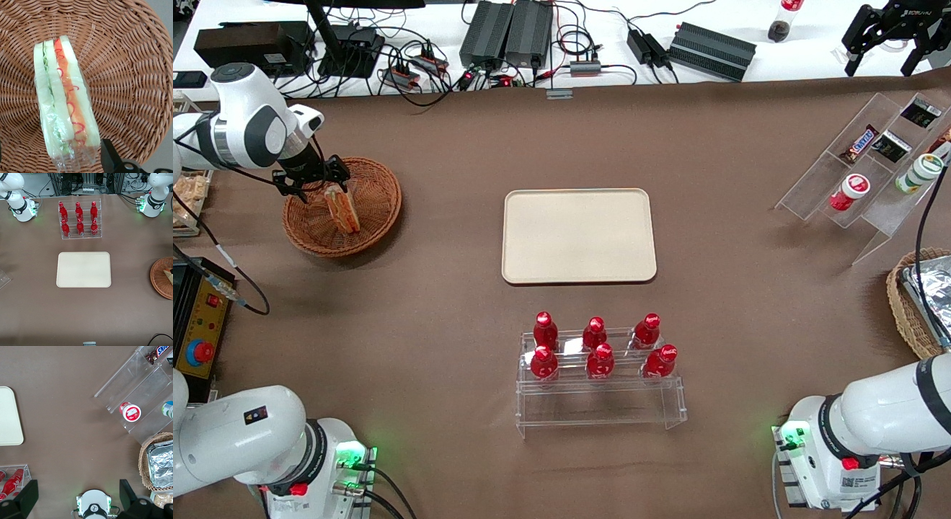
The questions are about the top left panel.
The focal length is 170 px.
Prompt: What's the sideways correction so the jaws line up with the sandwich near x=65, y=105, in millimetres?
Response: About 13 millimetres right.

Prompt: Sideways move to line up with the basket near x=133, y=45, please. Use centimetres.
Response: Estimate: 10.5 centimetres right.

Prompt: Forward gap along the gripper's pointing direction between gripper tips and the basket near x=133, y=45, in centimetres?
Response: The basket near x=133, y=45 is 8.1 centimetres ahead.

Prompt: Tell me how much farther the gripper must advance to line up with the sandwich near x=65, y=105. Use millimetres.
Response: 5 millimetres from the fingertips.

